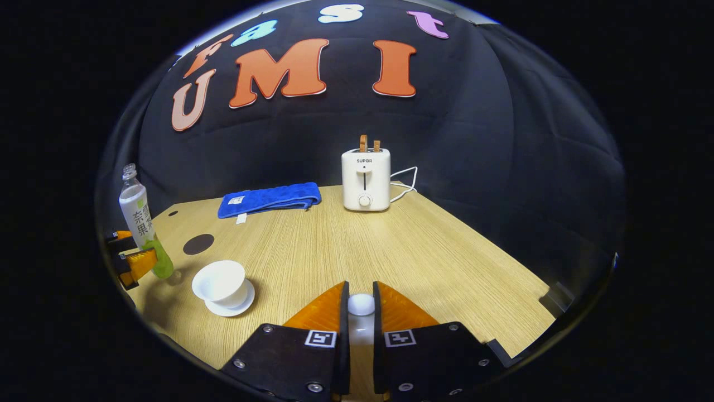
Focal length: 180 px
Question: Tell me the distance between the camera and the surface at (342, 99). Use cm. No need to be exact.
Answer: 53

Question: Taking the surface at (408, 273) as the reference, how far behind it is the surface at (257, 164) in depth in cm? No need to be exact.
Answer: 35

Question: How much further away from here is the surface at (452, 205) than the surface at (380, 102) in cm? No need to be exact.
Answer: 17

